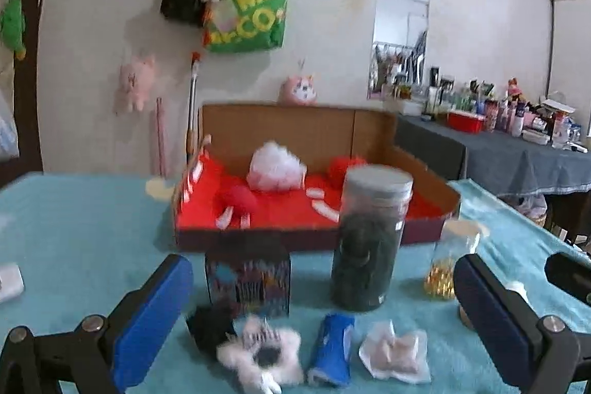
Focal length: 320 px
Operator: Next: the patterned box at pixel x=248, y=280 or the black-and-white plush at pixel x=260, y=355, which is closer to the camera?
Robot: black-and-white plush
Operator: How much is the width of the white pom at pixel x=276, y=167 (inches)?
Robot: 3.7
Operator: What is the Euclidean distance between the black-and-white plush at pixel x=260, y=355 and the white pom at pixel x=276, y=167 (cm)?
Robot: 34.1
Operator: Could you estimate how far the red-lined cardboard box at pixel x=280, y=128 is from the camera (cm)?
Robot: 57.1
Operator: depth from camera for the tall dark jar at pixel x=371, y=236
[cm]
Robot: 24.9
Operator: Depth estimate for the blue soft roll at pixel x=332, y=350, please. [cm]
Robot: 20.7
